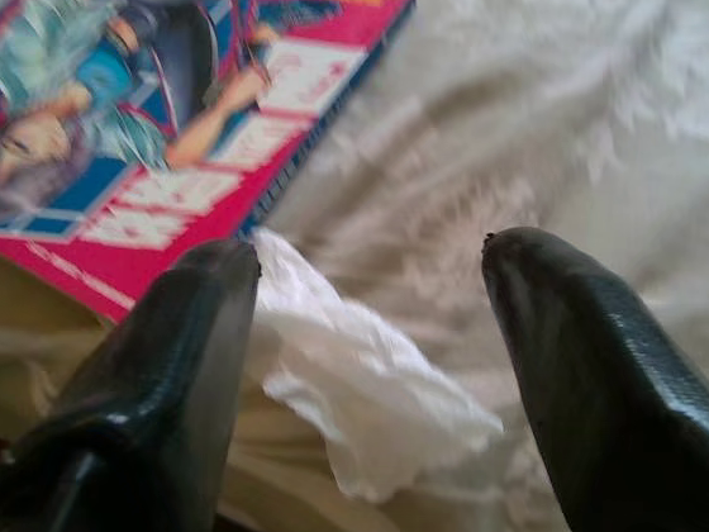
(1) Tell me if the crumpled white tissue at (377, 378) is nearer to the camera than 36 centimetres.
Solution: Yes
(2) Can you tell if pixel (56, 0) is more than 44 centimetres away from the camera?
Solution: No
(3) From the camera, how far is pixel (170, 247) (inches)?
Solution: 7.2
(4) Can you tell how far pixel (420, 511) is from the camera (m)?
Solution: 0.179
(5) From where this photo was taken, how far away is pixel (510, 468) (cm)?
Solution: 17.8
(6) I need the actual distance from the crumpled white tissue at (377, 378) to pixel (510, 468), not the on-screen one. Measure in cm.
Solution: 5.7
